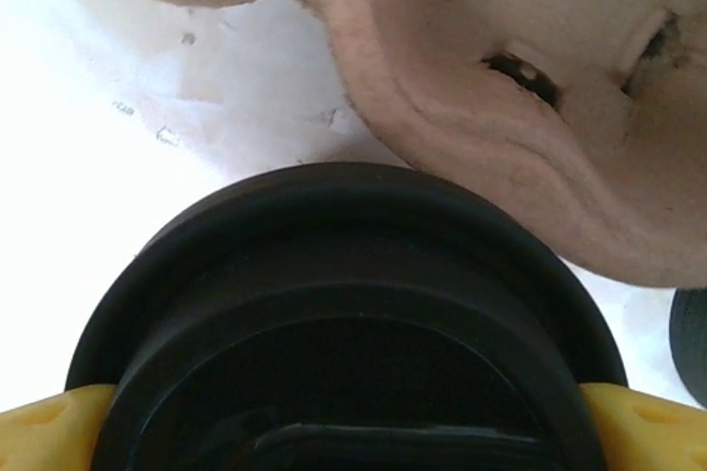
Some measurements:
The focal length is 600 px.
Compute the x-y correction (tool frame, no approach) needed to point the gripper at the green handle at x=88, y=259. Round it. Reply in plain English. I can't tell, because I don't see any green handle.
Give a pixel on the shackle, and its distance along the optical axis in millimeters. This photo doesn't show any shackle.
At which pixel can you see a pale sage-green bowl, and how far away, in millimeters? I don't see a pale sage-green bowl.
